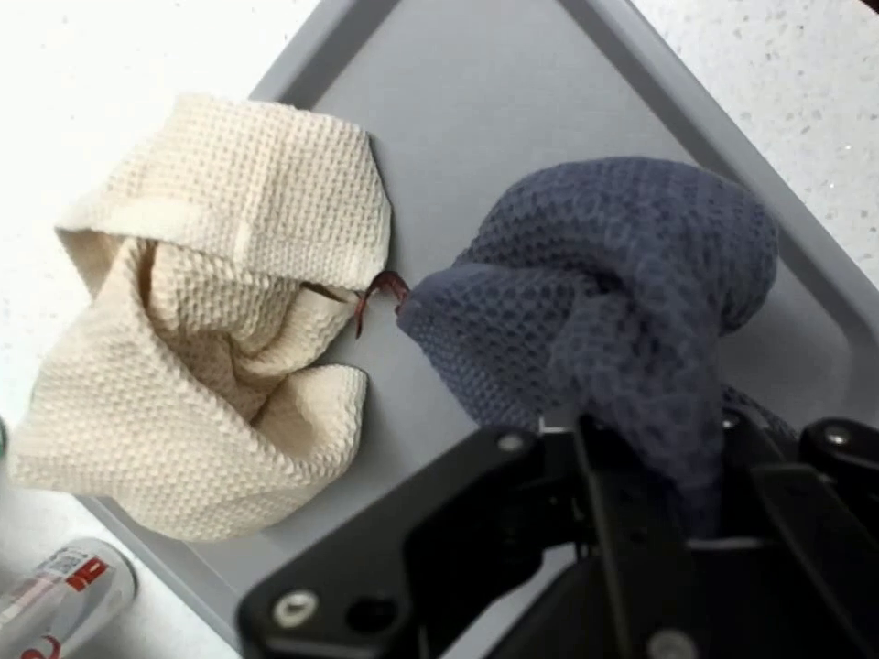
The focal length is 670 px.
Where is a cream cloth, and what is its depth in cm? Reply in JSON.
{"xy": [189, 394], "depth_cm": 26.1}
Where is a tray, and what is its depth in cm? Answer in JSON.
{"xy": [501, 91], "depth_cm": 29.1}
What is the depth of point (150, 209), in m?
0.273
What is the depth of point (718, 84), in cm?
27.4
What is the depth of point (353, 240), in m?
0.303
